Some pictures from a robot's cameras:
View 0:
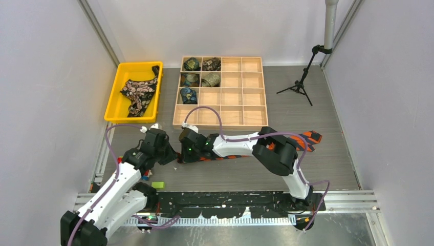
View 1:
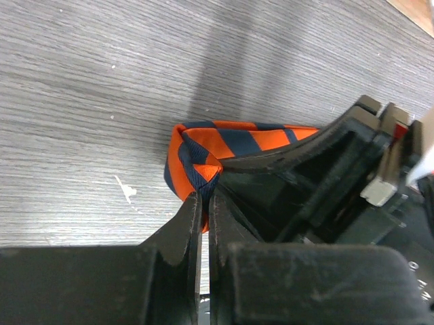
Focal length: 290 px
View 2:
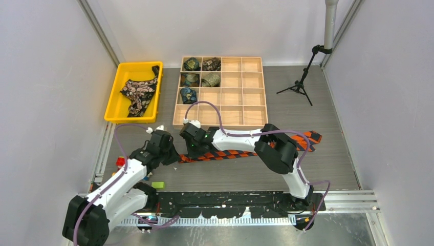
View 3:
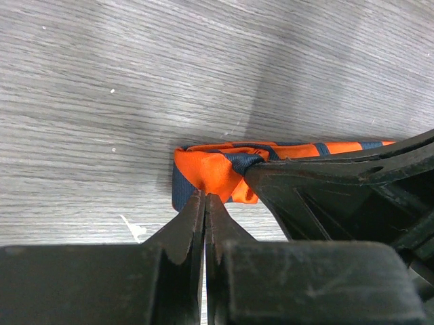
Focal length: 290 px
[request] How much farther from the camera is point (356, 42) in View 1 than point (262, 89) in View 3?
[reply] 2.8 inches.
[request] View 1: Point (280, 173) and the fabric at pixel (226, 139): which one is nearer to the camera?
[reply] Point (280, 173).
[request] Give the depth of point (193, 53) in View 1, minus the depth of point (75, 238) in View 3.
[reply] 1.1 inches.
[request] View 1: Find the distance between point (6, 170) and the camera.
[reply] ~6.5 inches.
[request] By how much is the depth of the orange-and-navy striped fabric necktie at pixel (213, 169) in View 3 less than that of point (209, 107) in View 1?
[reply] 2.0 inches.
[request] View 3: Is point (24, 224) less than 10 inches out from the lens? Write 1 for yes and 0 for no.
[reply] 1
